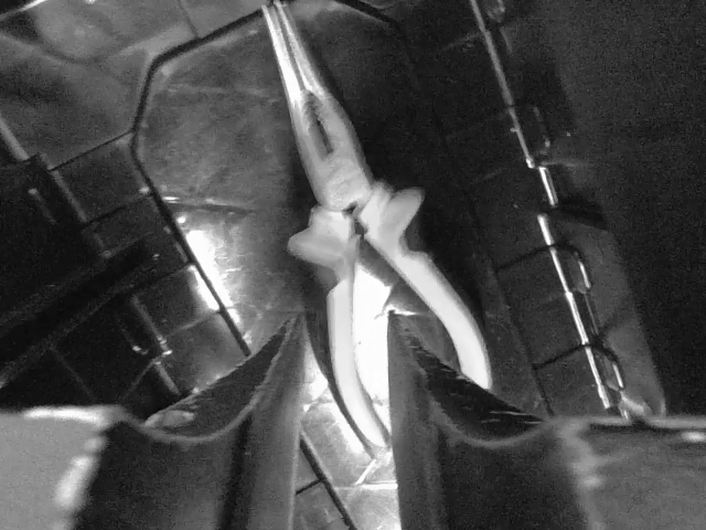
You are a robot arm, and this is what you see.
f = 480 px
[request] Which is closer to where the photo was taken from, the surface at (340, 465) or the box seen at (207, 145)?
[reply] the box seen at (207, 145)
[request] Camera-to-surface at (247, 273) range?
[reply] 18.2 centimeters
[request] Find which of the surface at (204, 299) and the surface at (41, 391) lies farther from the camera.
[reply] the surface at (204, 299)
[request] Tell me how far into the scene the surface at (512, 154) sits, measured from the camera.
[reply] 18.5 centimeters
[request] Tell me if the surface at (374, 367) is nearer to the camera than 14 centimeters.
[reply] nope
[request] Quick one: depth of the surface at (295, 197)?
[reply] 17.8 centimeters
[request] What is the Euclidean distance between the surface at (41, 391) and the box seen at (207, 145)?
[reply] 9.4 centimeters
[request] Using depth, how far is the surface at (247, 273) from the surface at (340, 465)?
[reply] 9.4 centimeters
